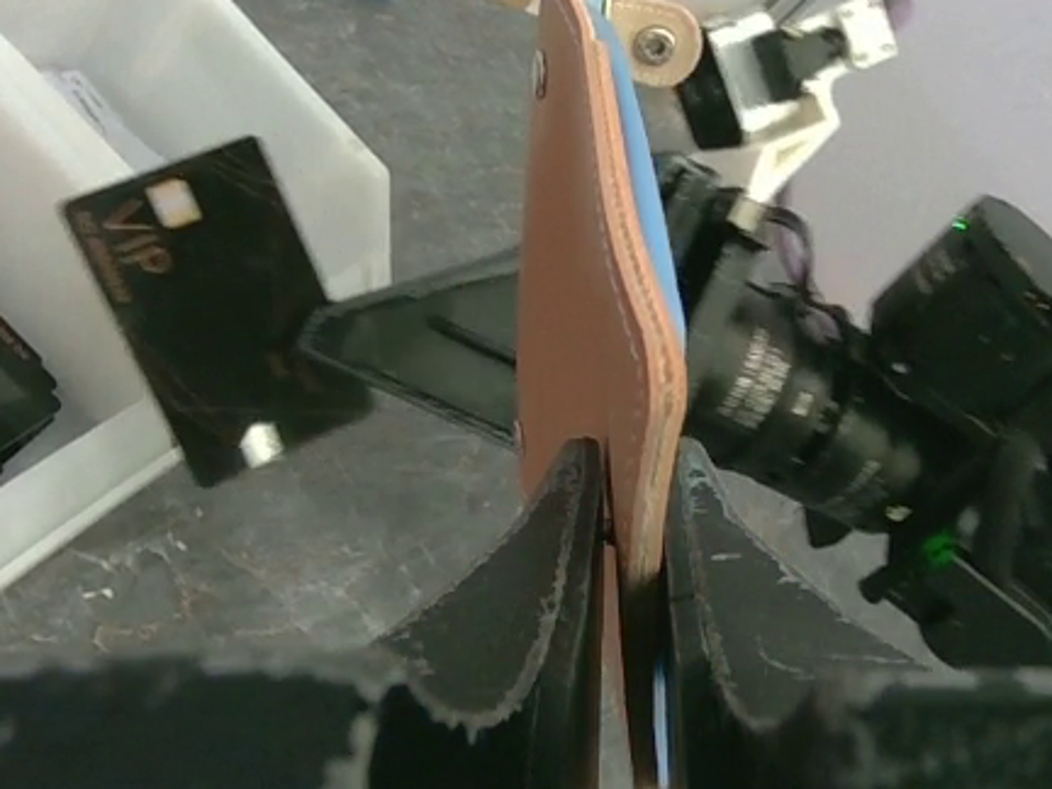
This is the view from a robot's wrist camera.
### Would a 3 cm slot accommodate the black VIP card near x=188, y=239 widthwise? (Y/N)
N

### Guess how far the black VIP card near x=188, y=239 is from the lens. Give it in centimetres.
Depth: 28.1 cm.

